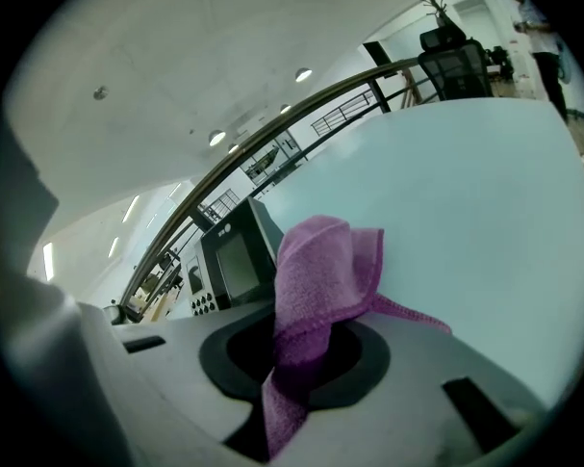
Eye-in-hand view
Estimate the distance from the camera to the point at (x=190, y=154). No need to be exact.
13 feet
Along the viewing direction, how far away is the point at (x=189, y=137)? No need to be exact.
11 feet
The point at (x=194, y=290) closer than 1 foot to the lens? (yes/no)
yes
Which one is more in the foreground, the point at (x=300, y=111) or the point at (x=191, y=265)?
the point at (x=191, y=265)
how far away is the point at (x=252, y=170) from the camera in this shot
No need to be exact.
23 feet
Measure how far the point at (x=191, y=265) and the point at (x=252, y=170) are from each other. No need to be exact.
26 feet
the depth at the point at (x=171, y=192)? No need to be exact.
15 feet
